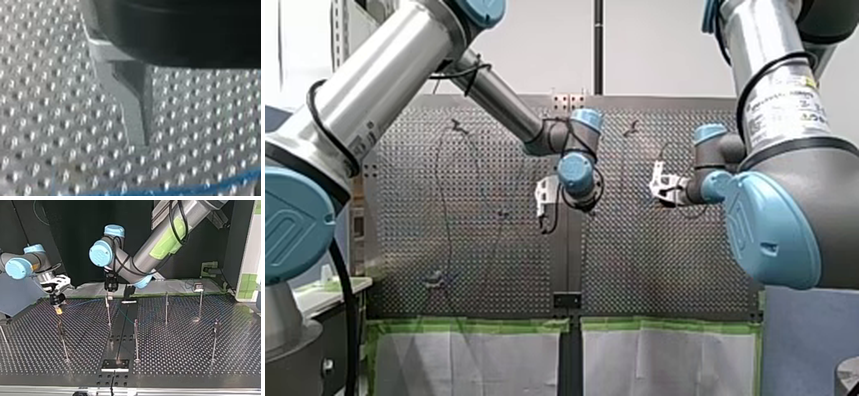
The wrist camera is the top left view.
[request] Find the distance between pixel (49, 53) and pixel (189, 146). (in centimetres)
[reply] About 15.1 cm.
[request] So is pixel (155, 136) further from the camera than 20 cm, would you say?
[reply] Yes.
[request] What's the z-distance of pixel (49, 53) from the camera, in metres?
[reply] About 0.468 m.
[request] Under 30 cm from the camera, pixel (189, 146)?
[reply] No.
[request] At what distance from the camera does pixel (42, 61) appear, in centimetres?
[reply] About 45.9 cm.
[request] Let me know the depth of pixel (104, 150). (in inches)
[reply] About 15.3 in.
